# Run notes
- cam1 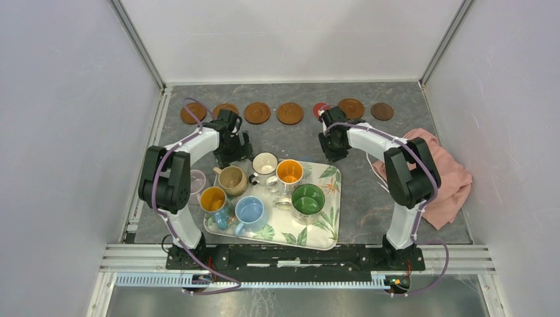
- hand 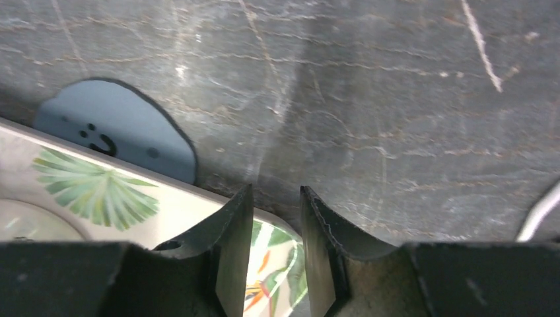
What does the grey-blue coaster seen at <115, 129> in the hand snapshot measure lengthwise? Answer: ~0.07 meters
